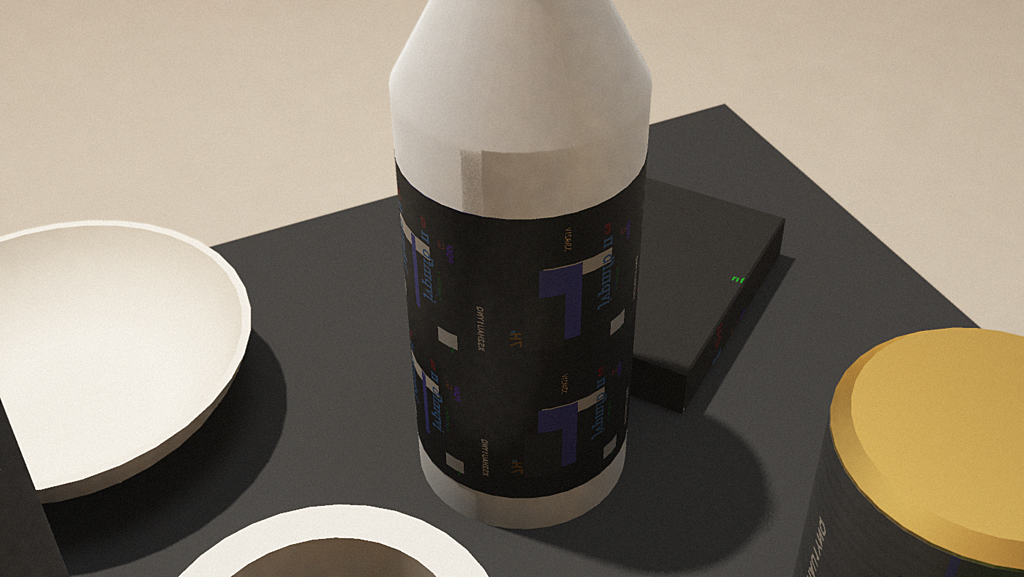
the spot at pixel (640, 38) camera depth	1985 mm
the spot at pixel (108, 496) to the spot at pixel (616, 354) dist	176 mm
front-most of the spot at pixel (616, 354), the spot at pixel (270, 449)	the spot at pixel (616, 354)
